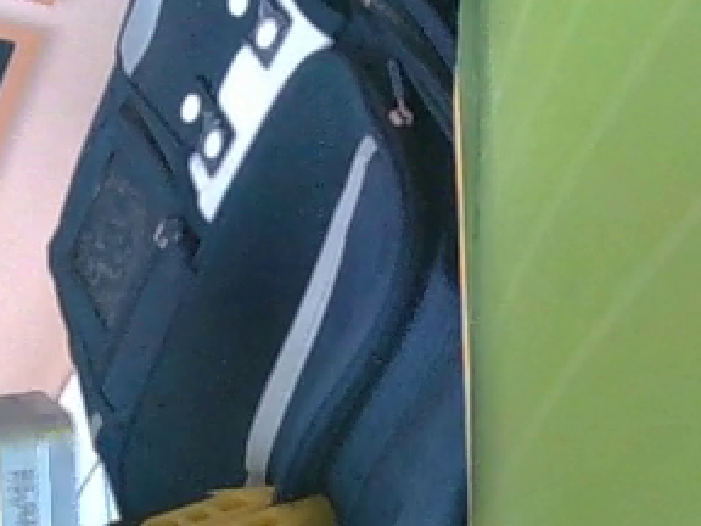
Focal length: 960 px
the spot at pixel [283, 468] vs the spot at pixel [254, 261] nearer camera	the spot at pixel [283, 468]
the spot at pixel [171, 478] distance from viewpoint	450 mm
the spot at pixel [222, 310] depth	425 mm
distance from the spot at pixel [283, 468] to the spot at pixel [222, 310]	100 mm
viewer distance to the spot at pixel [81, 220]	591 mm
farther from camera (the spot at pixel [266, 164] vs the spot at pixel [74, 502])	the spot at pixel [266, 164]
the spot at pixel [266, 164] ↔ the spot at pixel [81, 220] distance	220 mm
